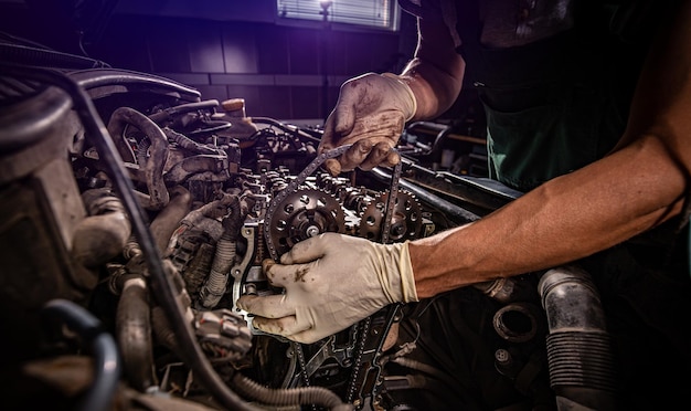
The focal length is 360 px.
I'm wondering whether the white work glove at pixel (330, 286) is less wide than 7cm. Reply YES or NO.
NO
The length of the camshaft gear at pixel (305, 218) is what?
10.5cm
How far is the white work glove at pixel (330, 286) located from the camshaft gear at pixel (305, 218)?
9.9cm
